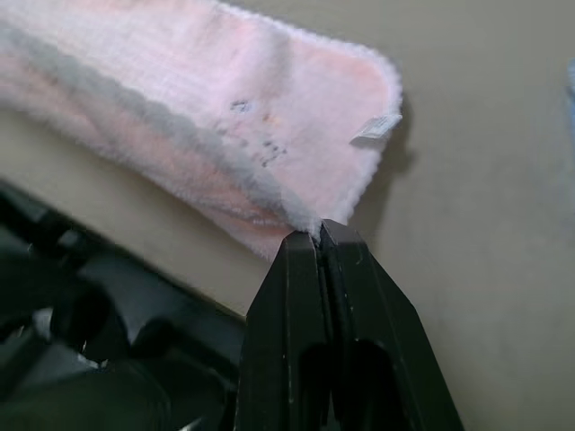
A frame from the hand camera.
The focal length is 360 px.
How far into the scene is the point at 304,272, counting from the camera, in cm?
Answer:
7
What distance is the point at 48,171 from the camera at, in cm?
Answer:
19
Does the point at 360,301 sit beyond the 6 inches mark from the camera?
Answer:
no
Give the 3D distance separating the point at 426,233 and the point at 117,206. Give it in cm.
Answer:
16
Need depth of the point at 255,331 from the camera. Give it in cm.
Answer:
6
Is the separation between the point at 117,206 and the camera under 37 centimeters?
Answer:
yes
